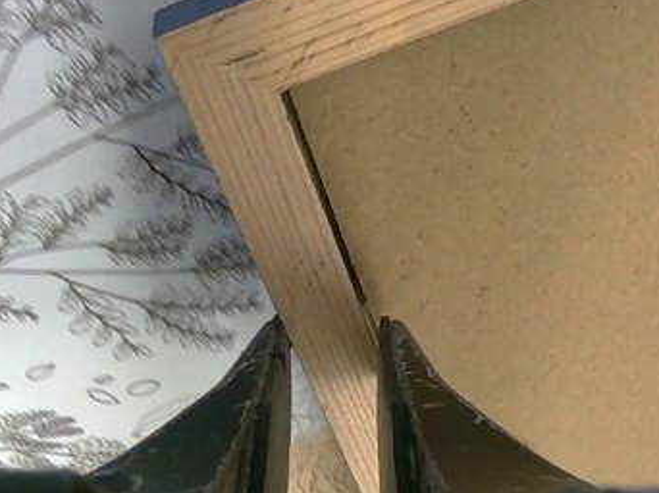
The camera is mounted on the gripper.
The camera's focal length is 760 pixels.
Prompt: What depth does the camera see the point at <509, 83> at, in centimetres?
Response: 13.9

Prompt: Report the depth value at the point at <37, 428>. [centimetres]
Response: 16.5

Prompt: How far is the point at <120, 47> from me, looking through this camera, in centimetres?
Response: 13.0

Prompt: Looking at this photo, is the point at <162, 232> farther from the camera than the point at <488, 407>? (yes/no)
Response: No

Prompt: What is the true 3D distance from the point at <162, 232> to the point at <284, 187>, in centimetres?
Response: 3.1

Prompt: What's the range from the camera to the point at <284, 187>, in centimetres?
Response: 13.0

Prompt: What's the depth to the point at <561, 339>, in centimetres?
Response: 17.3

